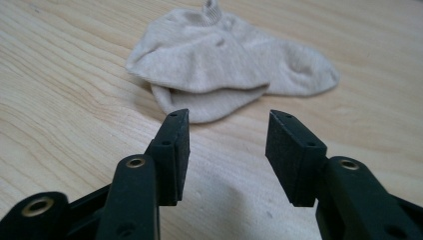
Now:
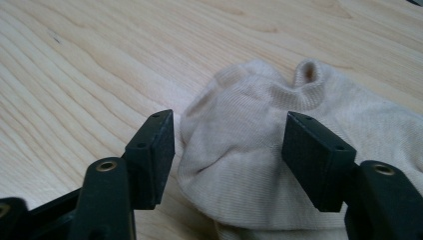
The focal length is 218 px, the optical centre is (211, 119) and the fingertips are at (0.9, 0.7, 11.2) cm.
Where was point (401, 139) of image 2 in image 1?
[282, 54]
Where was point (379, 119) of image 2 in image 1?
[267, 44]
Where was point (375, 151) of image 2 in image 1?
[266, 62]
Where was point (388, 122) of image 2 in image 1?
[273, 45]
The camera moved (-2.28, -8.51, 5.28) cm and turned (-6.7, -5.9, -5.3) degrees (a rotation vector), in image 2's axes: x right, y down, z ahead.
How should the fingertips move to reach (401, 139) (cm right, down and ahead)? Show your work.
Same point in image 1: (282, 54)
Lens distortion: small
With the camera's turn undone = (282, 54) rotated by (6.7, 5.9, 5.3) degrees = (319, 30)
Parallax in y = 30 - 139 = -109 px
Pixels from centre = 30 - 119 = -89 px
Depth = (focal length * move down - pixels from centre * move ahead) / parallax = (218 * (-8.51) - (-89) * 5.28) / (-109) = (-1855.18 - (-469.92)) / (-109) = -1385.26 / (-109) = 12.7 cm
Right of the camera = (x - centre x) * depth / focal length = (401 - 211) * 12.7 / 218 = 11.1 cm
Down from the camera = (y - centre y) * depth / focal length = (139 - 119) * 12.7 / 218 = 1.2 cm
From the fingertips = (right, down, depth) - fingertips = (11.1, 1.2, 12.7) - (0.9, 0.7, 11.2) = (10.2, 0.5, 1.5) cm
Between the fingers? no
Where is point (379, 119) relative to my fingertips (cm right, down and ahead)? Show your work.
Same point in image 1: (267, 44)
Lens distortion: small
With the camera's turn undone = (267, 44) rotated by (6.7, 5.9, 5.3) degrees = (304, 18)
Parallax in y = 18 - 119 = -101 px
Pixels from centre = 18 - 119 = -101 px
Depth = (focal length * move down - pixels from centre * move ahead) / parallax = (218 * (-8.51) - (-101) * 5.28) / (-101) = (-1855.18 - (-533.28)) / (-101) = -1321.9 / (-101) = 13.1 cm
Right of the camera = (x - centre x) * depth / focal length = (379 - 211) * 13.1 / 218 = 10.1 cm
Down from the camera = (y - centre y) * depth / focal length = (119 - 119) * 13.1 / 218 = 0.0 cm
From the fingertips = (right, down, depth) - fingertips = (10.1, 0.0, 13.1) - (0.9, 0.7, 11.2) = (9.2, -0.7, 1.9) cm
Between the fingers? no
